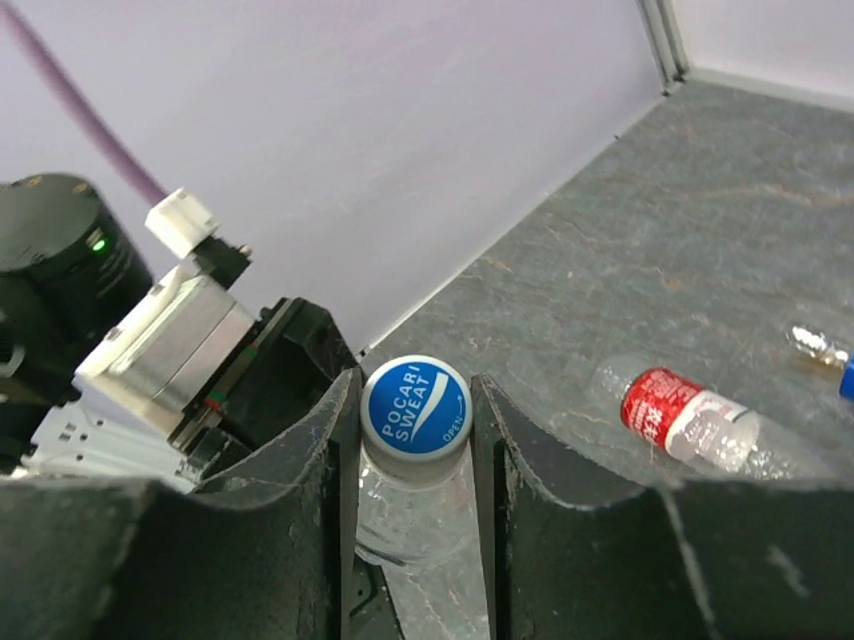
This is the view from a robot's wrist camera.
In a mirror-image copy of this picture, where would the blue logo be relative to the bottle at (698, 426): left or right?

right

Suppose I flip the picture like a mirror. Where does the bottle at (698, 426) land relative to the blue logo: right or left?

left

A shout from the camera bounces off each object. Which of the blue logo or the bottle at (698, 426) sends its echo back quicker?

the blue logo

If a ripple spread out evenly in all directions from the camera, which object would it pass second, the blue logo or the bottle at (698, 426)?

the bottle

